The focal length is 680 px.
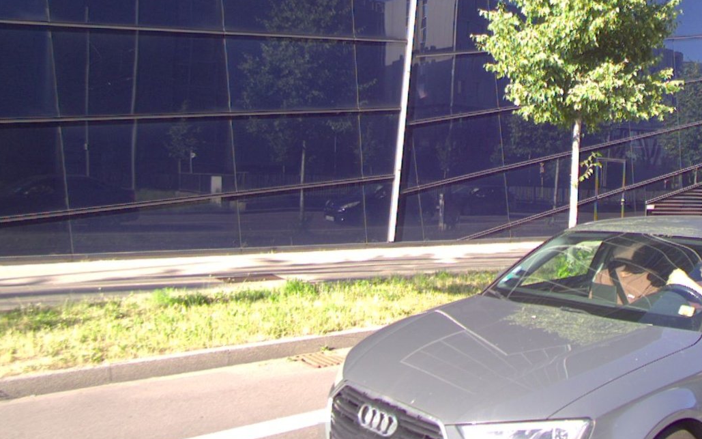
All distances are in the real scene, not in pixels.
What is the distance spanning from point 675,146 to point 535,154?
21.8 feet

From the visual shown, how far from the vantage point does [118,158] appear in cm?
1110

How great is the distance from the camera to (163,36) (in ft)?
37.1

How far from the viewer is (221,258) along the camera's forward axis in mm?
11523

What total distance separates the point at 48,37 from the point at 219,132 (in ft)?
9.52

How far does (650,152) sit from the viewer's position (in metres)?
19.3

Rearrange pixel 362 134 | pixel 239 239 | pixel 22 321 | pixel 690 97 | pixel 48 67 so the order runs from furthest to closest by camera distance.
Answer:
pixel 690 97
pixel 362 134
pixel 239 239
pixel 48 67
pixel 22 321

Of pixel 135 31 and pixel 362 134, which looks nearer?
pixel 135 31

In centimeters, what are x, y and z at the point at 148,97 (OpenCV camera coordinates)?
(-322, -190, 1125)

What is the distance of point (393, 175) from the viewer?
14.0 meters

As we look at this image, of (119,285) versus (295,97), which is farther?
(295,97)

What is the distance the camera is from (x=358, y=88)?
44.1 ft

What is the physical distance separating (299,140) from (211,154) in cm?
173

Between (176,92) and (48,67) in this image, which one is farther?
(176,92)

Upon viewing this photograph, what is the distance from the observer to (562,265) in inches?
150

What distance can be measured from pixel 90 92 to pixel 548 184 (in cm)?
1076

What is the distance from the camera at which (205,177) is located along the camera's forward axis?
1187 centimetres

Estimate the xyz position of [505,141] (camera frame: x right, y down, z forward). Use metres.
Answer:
(3.71, -1.80, 15.89)

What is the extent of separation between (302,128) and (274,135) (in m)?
0.63

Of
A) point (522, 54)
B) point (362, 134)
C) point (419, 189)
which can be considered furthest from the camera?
point (419, 189)

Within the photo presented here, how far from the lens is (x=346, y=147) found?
13389 mm

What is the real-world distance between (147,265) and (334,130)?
177 inches

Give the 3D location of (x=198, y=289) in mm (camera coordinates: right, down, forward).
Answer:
(-1774, 795, 8314)
